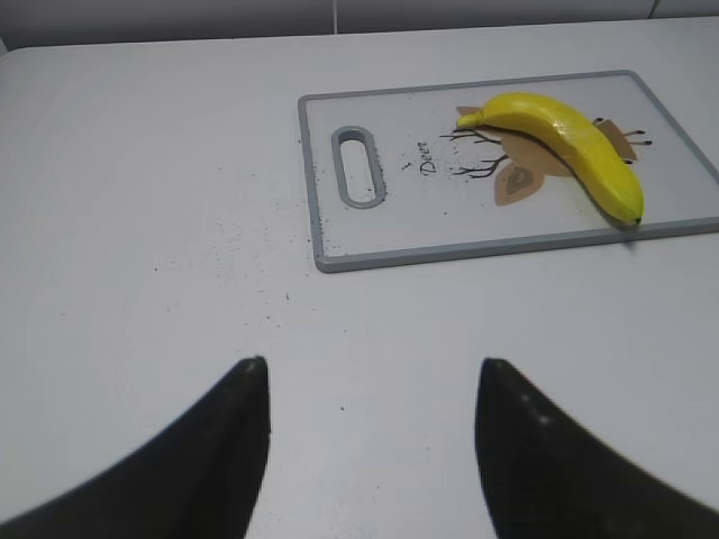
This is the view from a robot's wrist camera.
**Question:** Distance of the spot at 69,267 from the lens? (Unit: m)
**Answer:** 0.428

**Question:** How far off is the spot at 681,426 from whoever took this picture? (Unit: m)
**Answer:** 0.353

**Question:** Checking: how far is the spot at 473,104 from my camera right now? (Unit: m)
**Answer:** 0.555

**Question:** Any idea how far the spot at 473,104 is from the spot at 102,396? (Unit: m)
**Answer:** 0.417

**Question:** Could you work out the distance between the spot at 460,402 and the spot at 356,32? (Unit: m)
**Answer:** 0.500

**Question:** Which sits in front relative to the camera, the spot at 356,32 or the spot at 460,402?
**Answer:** spot at 460,402

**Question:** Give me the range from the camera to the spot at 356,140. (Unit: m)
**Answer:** 0.524

